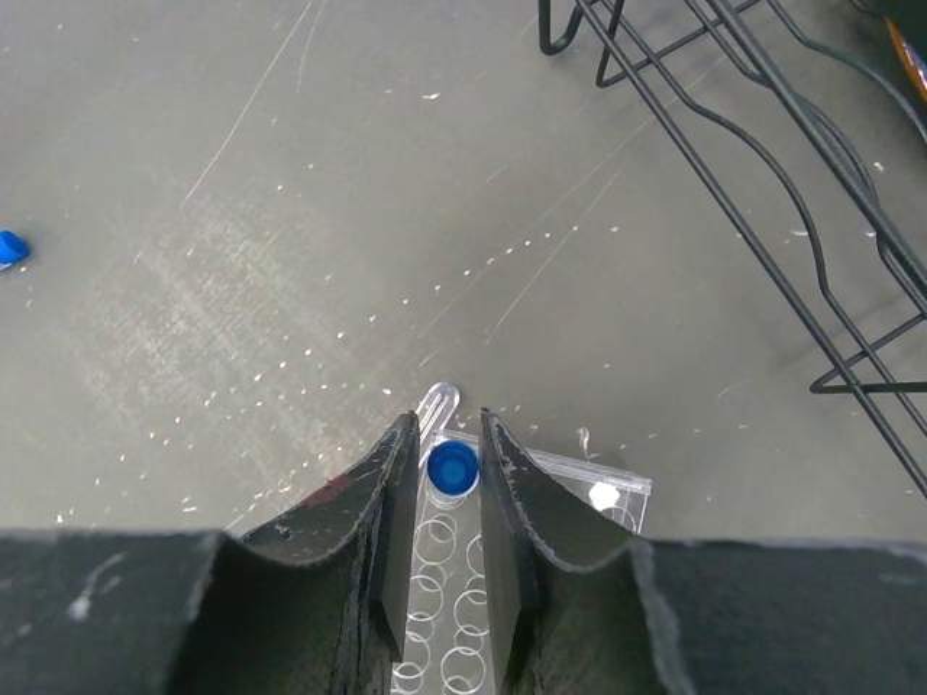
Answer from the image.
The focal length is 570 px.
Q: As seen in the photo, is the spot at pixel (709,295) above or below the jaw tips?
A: The spot at pixel (709,295) appears above the jaw tips in the photo.
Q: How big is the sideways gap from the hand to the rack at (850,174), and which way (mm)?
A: Should be 85 millimeters to the right.
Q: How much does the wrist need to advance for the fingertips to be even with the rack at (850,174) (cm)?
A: 2.4 centimeters.
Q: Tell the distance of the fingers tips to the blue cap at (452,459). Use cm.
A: I'd put it at 0.8 centimeters.
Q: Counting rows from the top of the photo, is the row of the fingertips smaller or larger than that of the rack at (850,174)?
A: The row number is larger for the fingertips.
